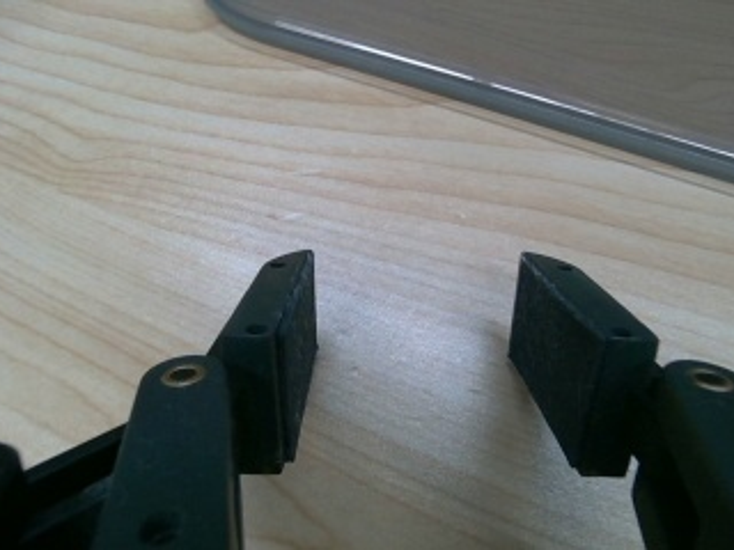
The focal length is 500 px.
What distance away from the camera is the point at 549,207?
12.8 centimetres

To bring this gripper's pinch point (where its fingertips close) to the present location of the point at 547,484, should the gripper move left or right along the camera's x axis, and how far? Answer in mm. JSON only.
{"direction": "right", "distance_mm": 24}

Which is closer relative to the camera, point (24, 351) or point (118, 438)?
point (118, 438)

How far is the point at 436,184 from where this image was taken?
0.13 meters

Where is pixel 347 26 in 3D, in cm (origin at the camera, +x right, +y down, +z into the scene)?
(-0.6, -8.2, 16.4)

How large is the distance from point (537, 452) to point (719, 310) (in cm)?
5.7

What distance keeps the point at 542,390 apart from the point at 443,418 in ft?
0.08

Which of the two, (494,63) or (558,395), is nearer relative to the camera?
(558,395)

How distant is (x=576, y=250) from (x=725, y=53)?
9.8cm

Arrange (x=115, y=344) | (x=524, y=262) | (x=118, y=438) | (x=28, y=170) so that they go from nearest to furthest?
(x=118, y=438)
(x=524, y=262)
(x=115, y=344)
(x=28, y=170)

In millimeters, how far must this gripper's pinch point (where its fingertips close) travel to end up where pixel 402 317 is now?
4

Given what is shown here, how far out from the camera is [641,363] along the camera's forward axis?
6.6 centimetres

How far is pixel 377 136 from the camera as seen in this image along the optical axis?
0.14 meters

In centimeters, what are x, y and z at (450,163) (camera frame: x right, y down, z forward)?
(2.3, -3.0, 13.6)

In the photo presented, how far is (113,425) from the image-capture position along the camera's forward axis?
0.10 meters

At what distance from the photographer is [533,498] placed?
0.306ft

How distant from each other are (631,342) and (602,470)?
0.02 metres

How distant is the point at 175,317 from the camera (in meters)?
0.11

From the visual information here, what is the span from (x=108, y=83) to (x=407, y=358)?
126 mm

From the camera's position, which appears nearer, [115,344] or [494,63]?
[115,344]

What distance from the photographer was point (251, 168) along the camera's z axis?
13.6 cm

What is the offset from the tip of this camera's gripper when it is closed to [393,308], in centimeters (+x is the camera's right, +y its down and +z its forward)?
(-0.5, 0.1, 0.2)

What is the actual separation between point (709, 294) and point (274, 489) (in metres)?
0.11

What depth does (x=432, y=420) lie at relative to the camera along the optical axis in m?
0.10

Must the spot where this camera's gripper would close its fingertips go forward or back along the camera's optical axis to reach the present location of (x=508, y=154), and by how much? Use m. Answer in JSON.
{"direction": "forward", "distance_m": 0.025}

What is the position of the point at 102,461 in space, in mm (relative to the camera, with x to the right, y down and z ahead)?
(-34, 24, 64)

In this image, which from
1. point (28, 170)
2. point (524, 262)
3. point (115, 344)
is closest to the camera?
point (524, 262)
